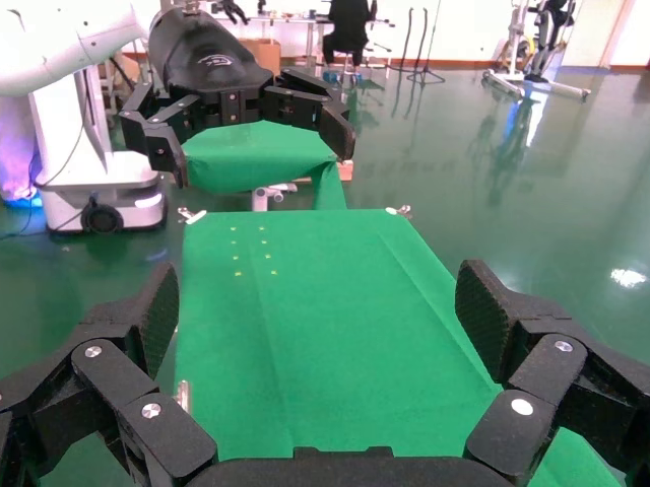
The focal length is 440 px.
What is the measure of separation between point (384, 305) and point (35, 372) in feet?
2.426

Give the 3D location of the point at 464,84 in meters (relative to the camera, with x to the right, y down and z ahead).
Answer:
(1.246, -1.430, 4.100)

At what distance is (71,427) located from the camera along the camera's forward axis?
0.091 metres

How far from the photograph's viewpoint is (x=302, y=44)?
3.982m

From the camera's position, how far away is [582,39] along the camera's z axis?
4670mm

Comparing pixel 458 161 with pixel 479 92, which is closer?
pixel 458 161

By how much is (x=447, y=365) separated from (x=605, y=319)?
113.0cm

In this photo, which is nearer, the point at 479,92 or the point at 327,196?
the point at 327,196

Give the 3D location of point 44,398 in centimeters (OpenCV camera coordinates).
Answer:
(-5.9, 3.2, 8.7)

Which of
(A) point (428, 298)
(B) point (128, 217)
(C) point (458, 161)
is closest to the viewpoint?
(A) point (428, 298)

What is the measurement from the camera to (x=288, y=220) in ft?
3.413

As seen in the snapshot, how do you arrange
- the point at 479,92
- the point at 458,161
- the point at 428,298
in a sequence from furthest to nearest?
1. the point at 479,92
2. the point at 458,161
3. the point at 428,298

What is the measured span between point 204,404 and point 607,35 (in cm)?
556.6

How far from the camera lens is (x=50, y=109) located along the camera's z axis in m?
1.488

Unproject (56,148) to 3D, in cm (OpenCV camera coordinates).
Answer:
(-98.9, -35.0, 155.2)

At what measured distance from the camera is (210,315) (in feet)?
2.470

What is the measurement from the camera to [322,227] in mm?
1023

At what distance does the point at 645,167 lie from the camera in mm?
2671

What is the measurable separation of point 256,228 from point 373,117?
2.434 meters

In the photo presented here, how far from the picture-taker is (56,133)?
60.25 inches

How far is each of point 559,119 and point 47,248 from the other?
3.394 metres

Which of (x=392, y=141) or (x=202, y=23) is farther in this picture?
(x=392, y=141)

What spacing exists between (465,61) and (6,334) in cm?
463.1
